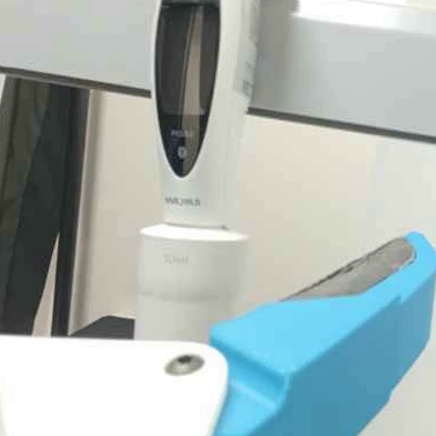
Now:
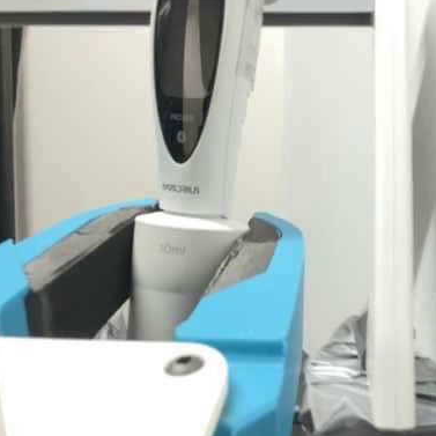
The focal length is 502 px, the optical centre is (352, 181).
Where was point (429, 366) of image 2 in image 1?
out of view
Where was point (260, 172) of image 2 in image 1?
[332, 175]
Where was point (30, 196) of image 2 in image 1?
[99, 160]
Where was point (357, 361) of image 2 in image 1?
out of view
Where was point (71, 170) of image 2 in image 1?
[141, 140]
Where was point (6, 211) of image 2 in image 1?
[74, 173]
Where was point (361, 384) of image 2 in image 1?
out of view
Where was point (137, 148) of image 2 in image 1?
hidden
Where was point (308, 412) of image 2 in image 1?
out of view
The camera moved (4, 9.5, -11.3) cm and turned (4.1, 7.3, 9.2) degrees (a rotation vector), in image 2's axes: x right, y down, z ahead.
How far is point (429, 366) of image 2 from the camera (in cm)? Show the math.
Match in image 1: out of view, so can't triangulate
Estimated depth ≈ 32.4 cm
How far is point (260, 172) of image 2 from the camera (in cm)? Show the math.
Match in image 1: (332, 175)
Lens distortion: small
Without the rotation = (332, 175) rotated by (-4.1, -7.3, -9.2) degrees = (270, 220)
Disparity in y = 220 − 172 = 48 px
Pixels from centre = 220 − 181 = 39 px
Depth = (focal length × move down − pixels from centre × move ahead) ÷ disparity = (502 × 9.5 − 39 × (-11.3)) ÷ 48 = (4769 − (-440.7)) ÷ 48 = 5209.7 ÷ 48 = 108.5 cm
